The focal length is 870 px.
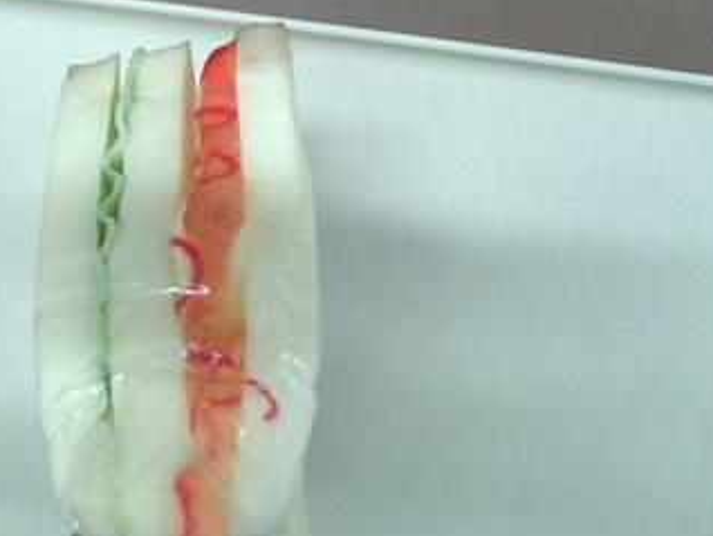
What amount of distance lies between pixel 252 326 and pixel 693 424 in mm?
253

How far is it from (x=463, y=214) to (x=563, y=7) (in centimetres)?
7.6

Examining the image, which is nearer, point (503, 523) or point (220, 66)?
point (220, 66)

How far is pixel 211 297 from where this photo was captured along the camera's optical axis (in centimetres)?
13.3

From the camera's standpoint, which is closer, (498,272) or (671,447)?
(498,272)

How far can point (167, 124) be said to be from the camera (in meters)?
0.148

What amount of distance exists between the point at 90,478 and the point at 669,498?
0.276 metres

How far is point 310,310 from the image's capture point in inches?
5.38

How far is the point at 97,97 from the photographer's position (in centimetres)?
15.3

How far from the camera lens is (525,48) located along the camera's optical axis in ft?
0.982

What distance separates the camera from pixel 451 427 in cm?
32.6

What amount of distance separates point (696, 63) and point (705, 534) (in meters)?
0.176

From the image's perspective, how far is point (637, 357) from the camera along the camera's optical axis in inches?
12.98

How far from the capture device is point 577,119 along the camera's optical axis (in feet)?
1.007

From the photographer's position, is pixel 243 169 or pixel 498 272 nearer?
pixel 243 169

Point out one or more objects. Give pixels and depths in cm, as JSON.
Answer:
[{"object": "sandwich", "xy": [178, 342], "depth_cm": 13.0}, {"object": "tray", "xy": [577, 366], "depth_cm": 32.7}]

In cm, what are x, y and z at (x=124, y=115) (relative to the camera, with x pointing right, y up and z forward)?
(-4.1, 2.7, 15.0)

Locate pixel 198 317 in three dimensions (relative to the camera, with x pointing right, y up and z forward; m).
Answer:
(-0.024, -0.008, 0.132)
